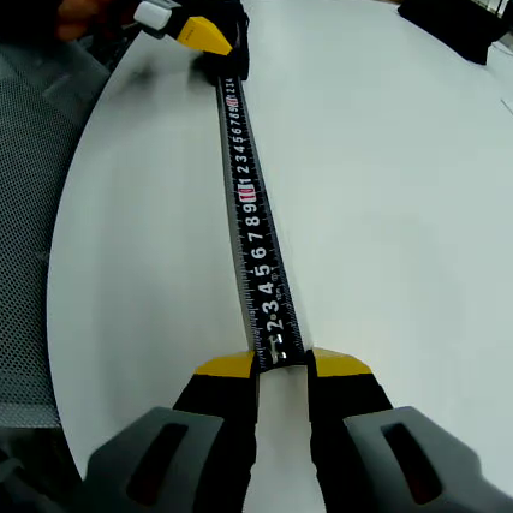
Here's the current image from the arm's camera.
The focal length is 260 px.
How wide is the tape measure from the gripper's point of view?
1.0 inches
How far does the tape measure lie from the point of view of this shot?
5.3 inches
